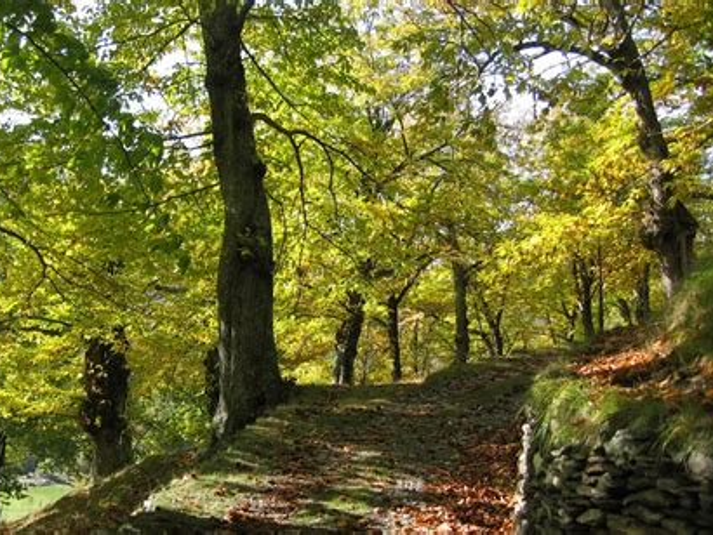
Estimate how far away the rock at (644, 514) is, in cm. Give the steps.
Opposite edges: (627, 508), (662, 520)
Real span: about 24.0 cm
Apparent span = sqrt((662 - 627)^2 + (520 - 508)^2) = 37 px
Focal length: about 680 px
Distance from the camera = focal length * real span / apparent span = 680 * 24.0 / 37 = 441.1 cm
